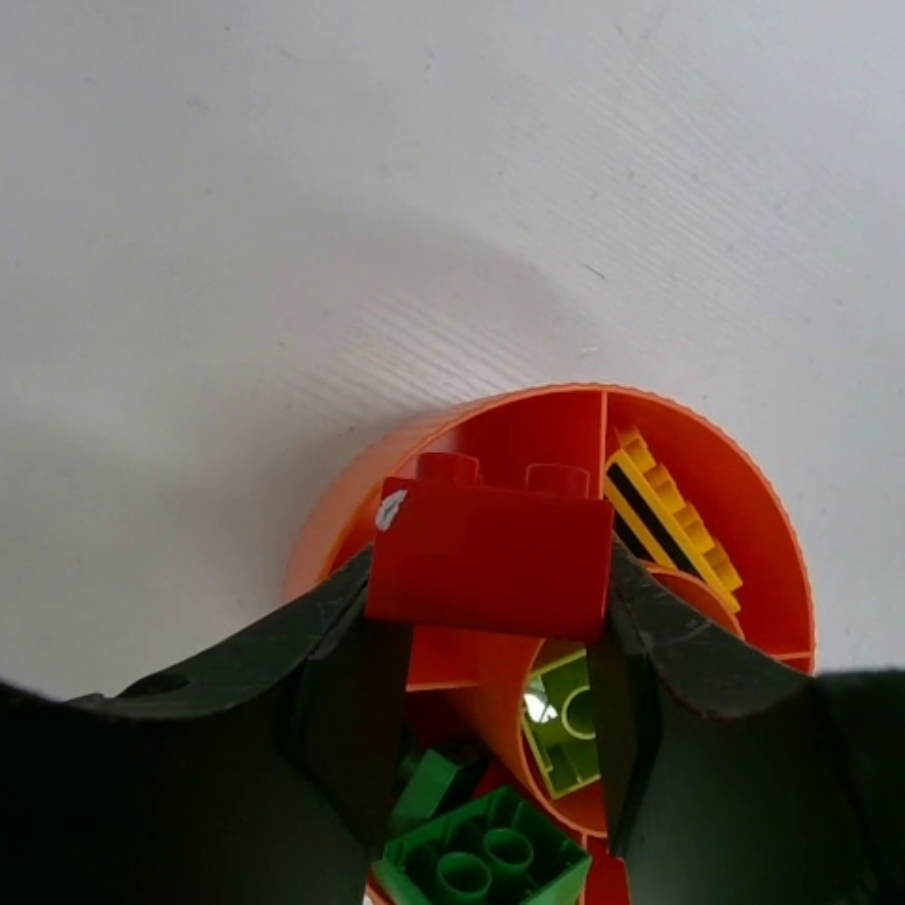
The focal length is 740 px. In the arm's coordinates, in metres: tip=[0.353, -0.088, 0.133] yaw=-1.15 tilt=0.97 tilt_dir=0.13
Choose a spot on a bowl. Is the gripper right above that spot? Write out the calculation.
Bowl: pixel (758, 568)
Going straight down, the gripper lands at: (376, 517)
Offset right in the image ≈ 0.097 m
Offset up in the image ≈ -0.015 m
Image right, in the arm's axes = (cos(yaw), sin(yaw)) = (cos(-1.15), sin(-1.15)) = (0.408, -0.913)
Image up, in the arm's axes = (-sin(yaw), cos(yaw)) = (0.913, 0.408)
Move = offset right × image right + offset up × image up = 0.097 × (0.408, -0.913) + (-0.015) × (0.913, 0.408) = (0.026, -0.095) m
Goal = tip + move = (0.353, -0.088) + (0.026, -0.095) = (0.379, -0.183) m
Length of the move = √(0.026² + (-0.095)²) = 0.098 m
Lined up (within 0.02 m)? 0.098 ≥ 0.02, so no
